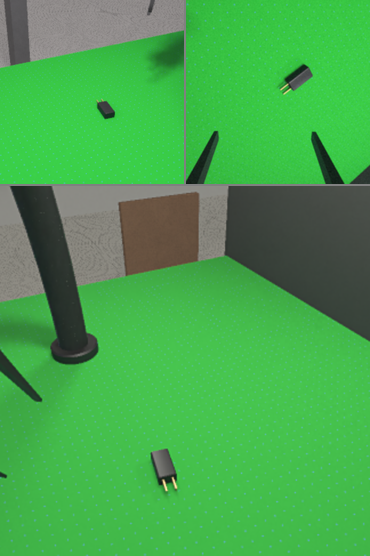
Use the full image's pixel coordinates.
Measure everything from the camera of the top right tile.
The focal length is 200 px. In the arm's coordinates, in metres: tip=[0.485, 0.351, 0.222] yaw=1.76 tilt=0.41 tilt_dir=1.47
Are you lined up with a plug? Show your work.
Plug: pixel (297, 79)
Where the gripper would land: (214, 50)
Offset right in the image ≈ 0.139 m
Offset up in the image ≈ -0.065 m
Image right, in the arm's axes = (cos(yaw), sin(yaw)) = (cos(1.76), sin(1.76)) = (-0.188, 0.982)
Image up, in the arm's axes = (-sin(yaw), cos(yaw)) = (-0.982, -0.188)
Move = offset right · image right + offset up · image up = 0.139 · (-0.188, 0.982) + (-0.065) · (-0.982, -0.188) = (0.038, 0.149) m
New position = tip + move = (0.485, 0.351) + (0.038, 0.149) = (0.523, 0.500) m
Distance to move = √(0.038² + 0.149²) = 0.154 m
Lined up (within 0.02 m)? 0.154 ≥ 0.02, so no
